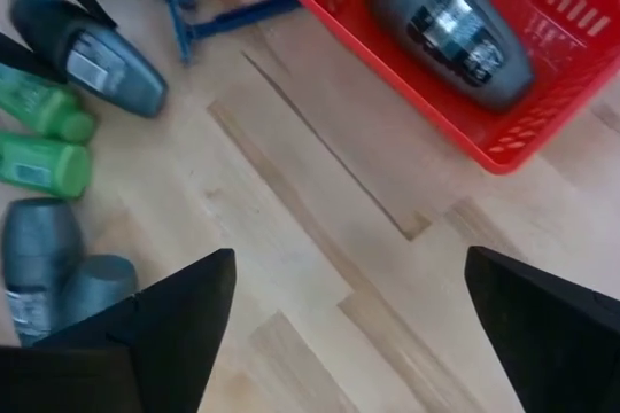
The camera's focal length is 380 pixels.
[request] Should a centred tool travel away from or towards the right side of the frame to grab the red basket located at 556,115?
[reply] Towards.
[request] If only the right half of the picture were kept, would the grey bottle located at 452,41 be cropped out?
[reply] No.
